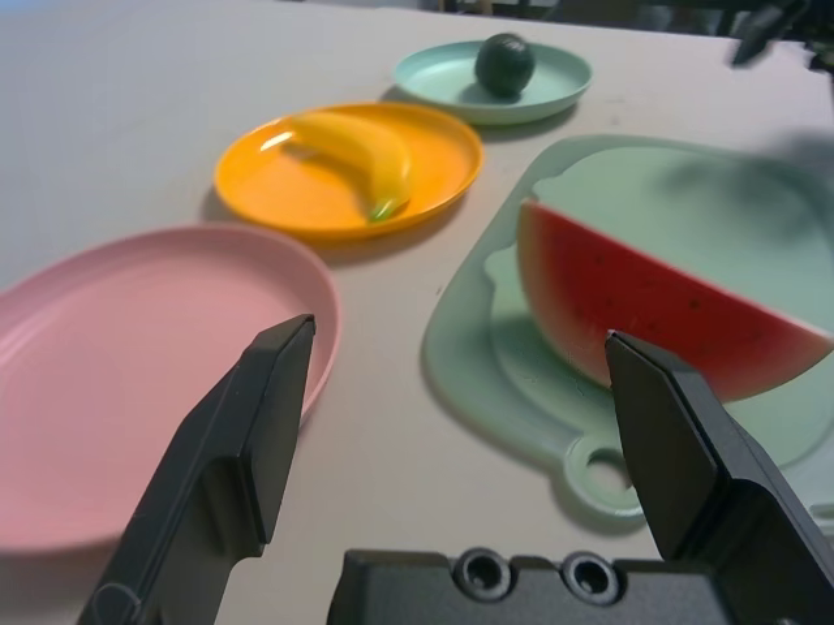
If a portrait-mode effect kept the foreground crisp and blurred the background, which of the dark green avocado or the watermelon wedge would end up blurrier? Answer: The dark green avocado.
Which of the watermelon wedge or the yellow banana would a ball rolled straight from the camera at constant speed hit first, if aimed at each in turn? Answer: The watermelon wedge.
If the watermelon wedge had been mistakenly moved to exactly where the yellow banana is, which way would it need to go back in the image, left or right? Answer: Right.
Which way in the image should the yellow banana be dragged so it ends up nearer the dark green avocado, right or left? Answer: Right.
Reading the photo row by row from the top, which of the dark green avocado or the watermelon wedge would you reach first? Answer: The dark green avocado.
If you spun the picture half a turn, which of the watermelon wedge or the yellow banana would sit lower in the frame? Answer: The yellow banana.
